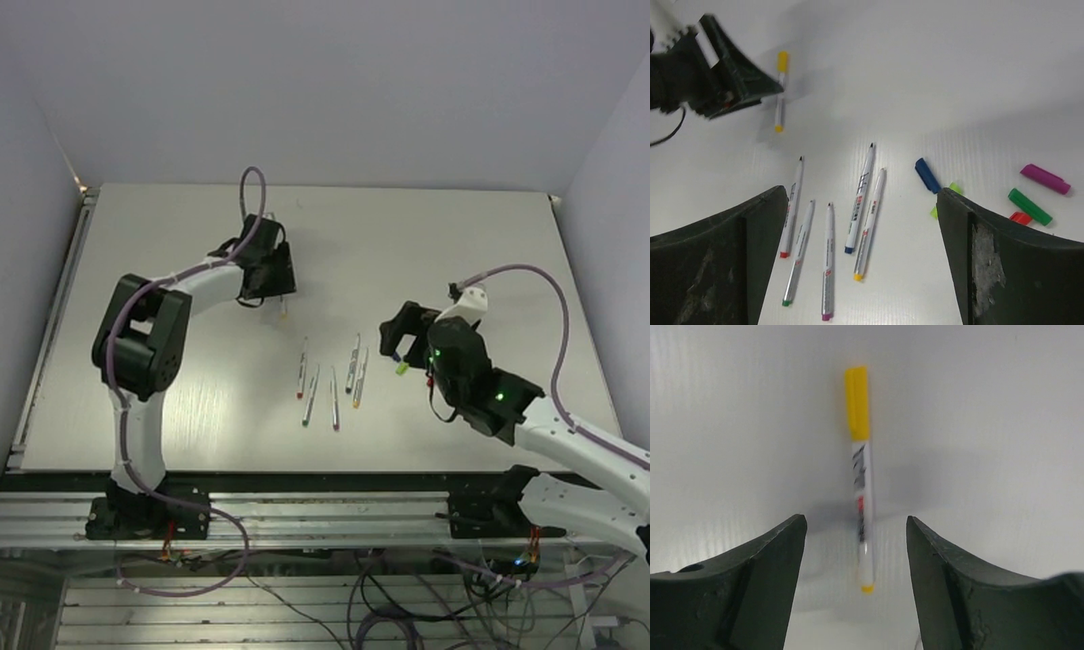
quick q: pixel x=1053, y=399 farther from cam than the capped yellow pen seen at x=862, y=494?
Answer: yes
Give me the range from the camera to pixel x=741, y=637. (in centimeters) Leave out the unit.
Answer: 7.5
Out of pixel x=858, y=578 and pixel x=766, y=562, which is closer in?
Answer: pixel x=766, y=562
Need to know the nearer one: pixel x=884, y=363 or pixel x=737, y=607.
Answer: pixel x=737, y=607
please estimate depth for pixel x=709, y=511
(in centimeters) Leave out the unit.
Answer: 14.7
Pixel x=741, y=637 to the capped yellow pen seen at x=862, y=494, how far in centimeters? Leave out the unit.
Answer: 10.0
